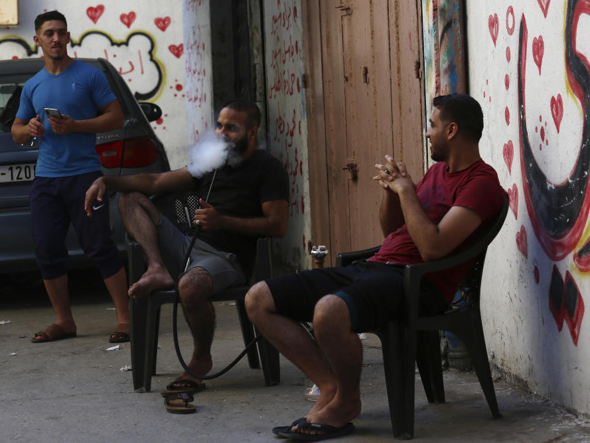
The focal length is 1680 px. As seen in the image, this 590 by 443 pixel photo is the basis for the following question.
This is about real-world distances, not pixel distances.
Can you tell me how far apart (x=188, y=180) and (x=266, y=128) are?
8.71 metres

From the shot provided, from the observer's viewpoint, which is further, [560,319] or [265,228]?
[265,228]

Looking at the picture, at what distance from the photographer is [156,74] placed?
22.0m

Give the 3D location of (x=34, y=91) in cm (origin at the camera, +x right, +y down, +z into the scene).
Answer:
(-165, -82, 1062)

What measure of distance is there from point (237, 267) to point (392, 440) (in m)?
2.11

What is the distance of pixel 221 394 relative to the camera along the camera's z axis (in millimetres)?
8103

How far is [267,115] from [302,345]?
422 inches

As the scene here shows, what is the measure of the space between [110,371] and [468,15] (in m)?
2.72

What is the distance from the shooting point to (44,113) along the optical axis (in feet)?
34.5

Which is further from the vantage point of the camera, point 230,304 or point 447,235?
point 230,304

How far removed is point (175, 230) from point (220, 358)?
47.4 inches

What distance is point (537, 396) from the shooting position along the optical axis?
7.35 meters

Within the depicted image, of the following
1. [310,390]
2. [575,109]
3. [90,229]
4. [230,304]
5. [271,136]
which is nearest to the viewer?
[575,109]

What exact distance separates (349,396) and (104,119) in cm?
439

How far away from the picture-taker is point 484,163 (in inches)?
269

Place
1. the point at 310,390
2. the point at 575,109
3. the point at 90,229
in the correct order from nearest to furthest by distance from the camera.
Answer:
the point at 575,109
the point at 310,390
the point at 90,229

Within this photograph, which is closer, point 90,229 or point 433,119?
point 433,119

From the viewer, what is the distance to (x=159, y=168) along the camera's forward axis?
12.0 metres

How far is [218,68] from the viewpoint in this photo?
1842 cm

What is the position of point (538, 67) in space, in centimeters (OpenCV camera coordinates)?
(101, -64, 697)

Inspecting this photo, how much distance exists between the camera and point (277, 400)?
7.85 meters

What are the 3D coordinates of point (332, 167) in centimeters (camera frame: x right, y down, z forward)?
(29, -43, 1321)

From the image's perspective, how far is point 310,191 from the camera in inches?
552
